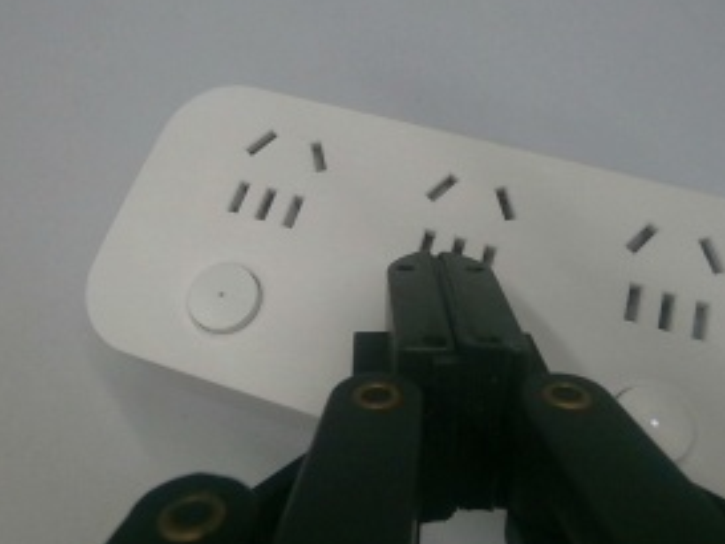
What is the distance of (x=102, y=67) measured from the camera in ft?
0.60

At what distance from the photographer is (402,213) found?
0.12m

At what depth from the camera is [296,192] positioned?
125mm

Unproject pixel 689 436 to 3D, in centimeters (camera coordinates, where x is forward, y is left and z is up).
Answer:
(10.1, -5.8, -2.9)

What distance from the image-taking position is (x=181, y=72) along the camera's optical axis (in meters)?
0.18

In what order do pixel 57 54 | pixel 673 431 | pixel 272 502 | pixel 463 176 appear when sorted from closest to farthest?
pixel 272 502 < pixel 673 431 < pixel 463 176 < pixel 57 54

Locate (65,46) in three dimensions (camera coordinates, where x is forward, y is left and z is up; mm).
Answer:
(187, 97, 73)

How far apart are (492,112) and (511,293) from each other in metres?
0.07

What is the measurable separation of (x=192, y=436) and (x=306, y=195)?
64mm

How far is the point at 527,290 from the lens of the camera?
114 millimetres

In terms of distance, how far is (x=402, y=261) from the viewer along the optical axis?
4.52 inches

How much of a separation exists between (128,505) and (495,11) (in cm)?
17.3

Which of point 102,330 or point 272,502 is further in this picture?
point 102,330

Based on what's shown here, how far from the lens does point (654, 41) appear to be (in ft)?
0.57

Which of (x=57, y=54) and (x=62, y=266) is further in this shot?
(x=57, y=54)

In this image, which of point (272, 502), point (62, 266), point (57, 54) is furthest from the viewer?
point (57, 54)

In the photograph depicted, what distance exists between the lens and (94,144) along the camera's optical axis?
0.565 feet

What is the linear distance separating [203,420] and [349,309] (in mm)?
52

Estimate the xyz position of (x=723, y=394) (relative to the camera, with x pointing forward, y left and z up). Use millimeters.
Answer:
(104, -66, -22)

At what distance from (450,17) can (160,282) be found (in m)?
0.12

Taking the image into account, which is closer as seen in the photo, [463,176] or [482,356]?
[482,356]

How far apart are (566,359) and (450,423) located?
4.5 centimetres

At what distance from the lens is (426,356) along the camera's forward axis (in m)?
0.07
